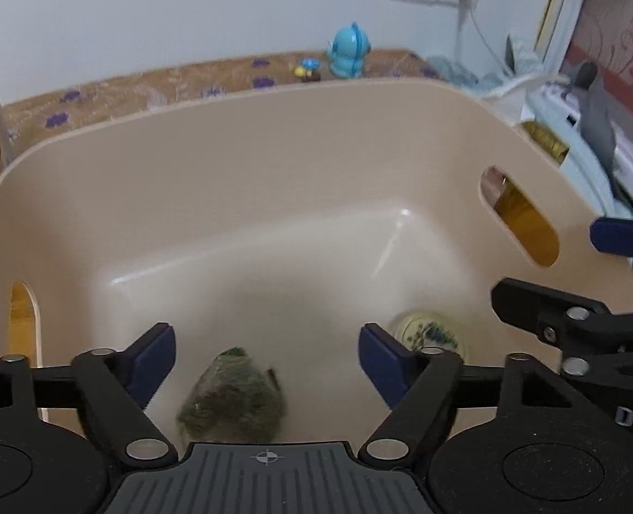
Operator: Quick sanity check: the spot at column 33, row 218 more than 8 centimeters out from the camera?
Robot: yes
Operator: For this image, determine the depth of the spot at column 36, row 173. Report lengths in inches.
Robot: It's 6.8 inches away.
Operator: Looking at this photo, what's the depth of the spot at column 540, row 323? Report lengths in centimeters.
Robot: It's 13.8 centimeters away.
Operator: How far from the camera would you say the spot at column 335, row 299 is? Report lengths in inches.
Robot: 10.9 inches from the camera.
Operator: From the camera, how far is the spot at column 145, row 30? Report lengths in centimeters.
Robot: About 41.4 centimeters from the camera.
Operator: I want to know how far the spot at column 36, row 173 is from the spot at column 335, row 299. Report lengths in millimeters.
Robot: Close to 202 millimeters.
